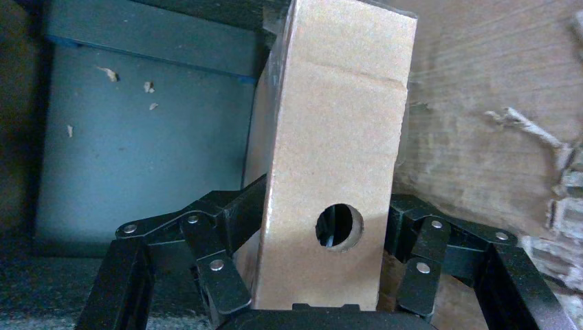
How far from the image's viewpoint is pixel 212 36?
0.255 metres

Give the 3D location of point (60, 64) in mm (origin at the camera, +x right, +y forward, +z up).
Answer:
(-190, 242, 85)

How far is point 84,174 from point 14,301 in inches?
4.23

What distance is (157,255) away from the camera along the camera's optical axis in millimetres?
99

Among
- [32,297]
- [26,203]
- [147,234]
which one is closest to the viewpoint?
[147,234]

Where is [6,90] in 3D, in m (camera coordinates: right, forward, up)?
(-0.216, 0.224, 0.059)

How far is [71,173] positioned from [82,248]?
6.6 centimetres

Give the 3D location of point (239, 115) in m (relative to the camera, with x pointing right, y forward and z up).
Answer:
(-0.051, 0.284, 0.050)

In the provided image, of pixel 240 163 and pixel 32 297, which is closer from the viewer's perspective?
pixel 32 297

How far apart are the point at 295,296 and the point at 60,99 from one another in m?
0.256

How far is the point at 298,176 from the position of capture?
0.114m

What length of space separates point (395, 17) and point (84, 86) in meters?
0.252

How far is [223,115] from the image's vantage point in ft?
0.920

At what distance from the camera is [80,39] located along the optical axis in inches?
8.95

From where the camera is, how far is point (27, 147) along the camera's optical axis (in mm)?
242

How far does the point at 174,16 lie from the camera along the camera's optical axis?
0.243m

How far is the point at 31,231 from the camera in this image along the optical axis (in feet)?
0.828

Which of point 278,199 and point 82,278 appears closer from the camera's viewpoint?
point 278,199

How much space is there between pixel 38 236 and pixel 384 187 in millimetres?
288

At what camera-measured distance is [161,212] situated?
0.275 m

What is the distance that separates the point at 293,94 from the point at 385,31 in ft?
0.145

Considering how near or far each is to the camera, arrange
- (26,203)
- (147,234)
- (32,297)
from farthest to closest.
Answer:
(26,203)
(32,297)
(147,234)

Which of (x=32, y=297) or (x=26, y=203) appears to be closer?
(x=32, y=297)
